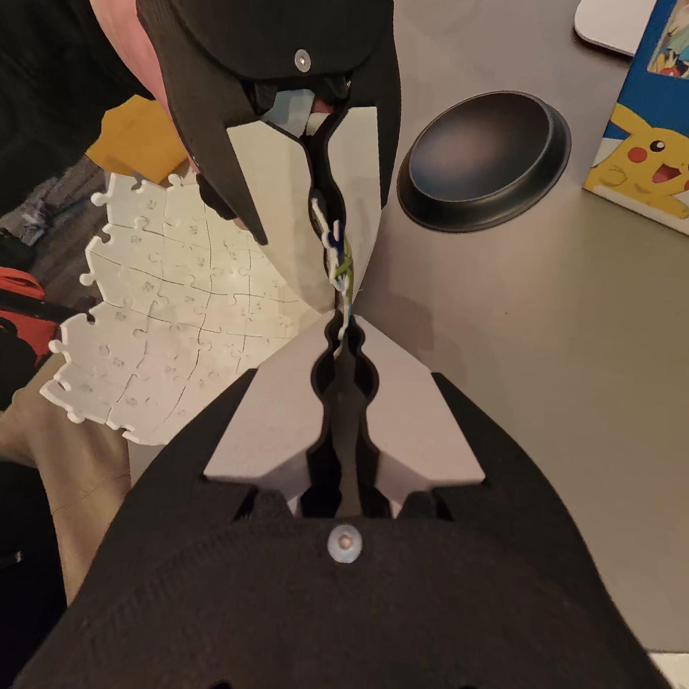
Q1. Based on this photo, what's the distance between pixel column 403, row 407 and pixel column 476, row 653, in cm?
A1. approx. 4.9cm

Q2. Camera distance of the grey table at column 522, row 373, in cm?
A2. approx. 13.3cm

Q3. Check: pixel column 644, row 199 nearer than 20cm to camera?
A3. yep

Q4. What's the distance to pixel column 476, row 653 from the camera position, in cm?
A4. approx. 3.9cm

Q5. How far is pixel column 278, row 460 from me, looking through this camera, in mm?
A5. approx. 67mm

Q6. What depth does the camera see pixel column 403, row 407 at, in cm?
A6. approx. 8.2cm

